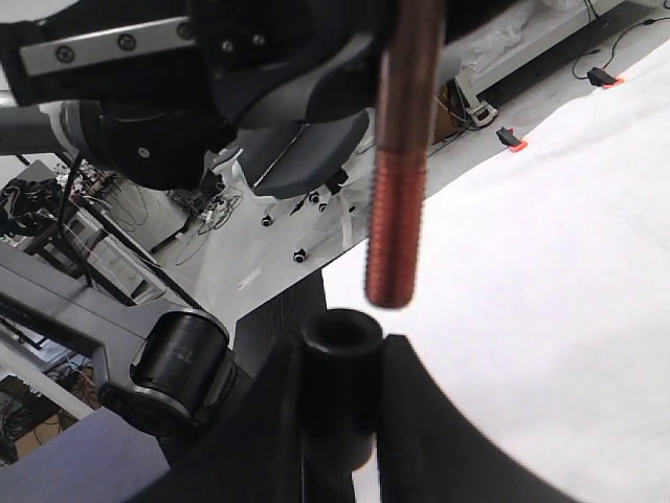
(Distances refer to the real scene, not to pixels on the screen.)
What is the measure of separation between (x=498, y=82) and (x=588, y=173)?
2.30 meters

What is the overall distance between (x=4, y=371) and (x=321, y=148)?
1.77 m

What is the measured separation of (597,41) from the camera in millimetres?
2382

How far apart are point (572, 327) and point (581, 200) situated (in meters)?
0.15

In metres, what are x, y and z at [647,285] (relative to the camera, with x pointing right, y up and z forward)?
(0.232, -0.042, 0.391)

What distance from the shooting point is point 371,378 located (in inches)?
4.16

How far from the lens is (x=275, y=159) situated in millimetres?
2475

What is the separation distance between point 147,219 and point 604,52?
298.4cm

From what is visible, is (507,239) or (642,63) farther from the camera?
(642,63)

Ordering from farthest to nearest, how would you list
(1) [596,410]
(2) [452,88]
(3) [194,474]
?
(2) [452,88]
(1) [596,410]
(3) [194,474]

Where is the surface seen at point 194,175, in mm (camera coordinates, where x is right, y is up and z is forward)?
(-74, 28, 264)

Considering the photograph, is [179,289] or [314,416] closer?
[314,416]

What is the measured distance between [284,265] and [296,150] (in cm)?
58.2

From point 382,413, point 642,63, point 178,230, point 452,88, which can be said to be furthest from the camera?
point 178,230

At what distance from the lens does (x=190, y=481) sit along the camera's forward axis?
0.07 metres

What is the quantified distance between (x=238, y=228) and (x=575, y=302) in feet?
10.22

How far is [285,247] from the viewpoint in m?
2.73

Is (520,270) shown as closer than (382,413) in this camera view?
No

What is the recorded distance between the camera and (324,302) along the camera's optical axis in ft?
2.13

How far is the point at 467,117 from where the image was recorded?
2.46m

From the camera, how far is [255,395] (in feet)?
0.31

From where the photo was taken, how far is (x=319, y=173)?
2.08 metres

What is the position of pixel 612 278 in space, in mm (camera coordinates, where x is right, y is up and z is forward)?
(219, -39, 415)
